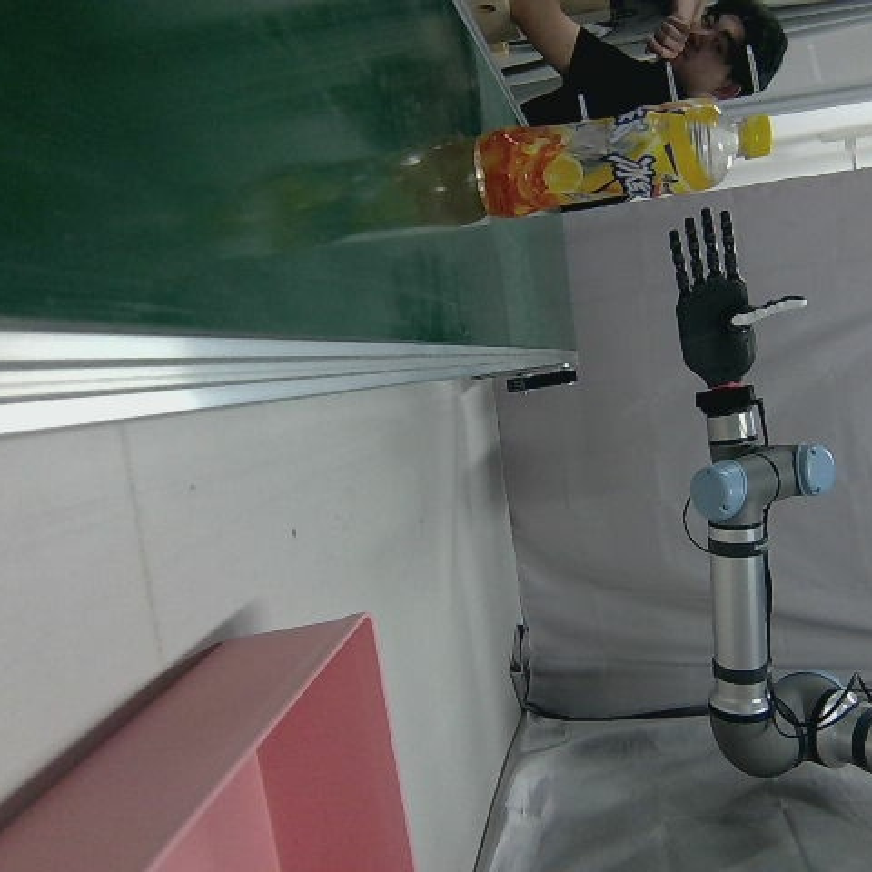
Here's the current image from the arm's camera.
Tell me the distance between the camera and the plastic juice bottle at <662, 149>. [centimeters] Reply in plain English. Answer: The depth is 60.9 centimeters.
